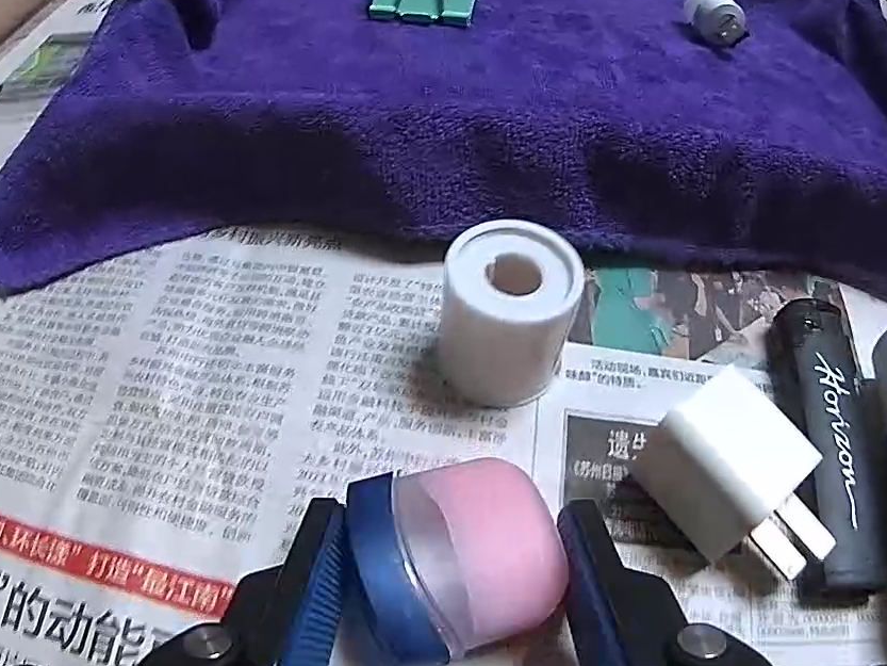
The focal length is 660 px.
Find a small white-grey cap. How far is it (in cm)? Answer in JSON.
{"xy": [711, 13], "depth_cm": 24.3}
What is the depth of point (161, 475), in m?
0.130
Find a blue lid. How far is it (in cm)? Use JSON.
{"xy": [392, 575], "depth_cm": 9.9}
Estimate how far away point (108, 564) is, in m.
0.118
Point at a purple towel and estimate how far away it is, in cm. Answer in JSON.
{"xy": [516, 112], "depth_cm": 15.2}
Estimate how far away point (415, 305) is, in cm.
16.3
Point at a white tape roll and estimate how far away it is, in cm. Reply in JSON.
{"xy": [511, 310], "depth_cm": 12.5}
